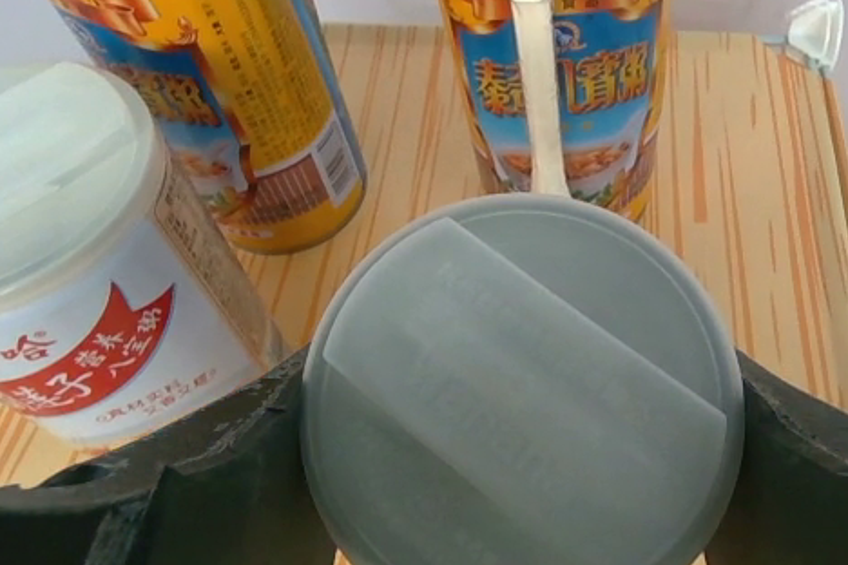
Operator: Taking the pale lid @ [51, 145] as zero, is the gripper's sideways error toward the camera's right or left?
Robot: Right.
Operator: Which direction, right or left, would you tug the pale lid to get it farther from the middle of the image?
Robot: Left.
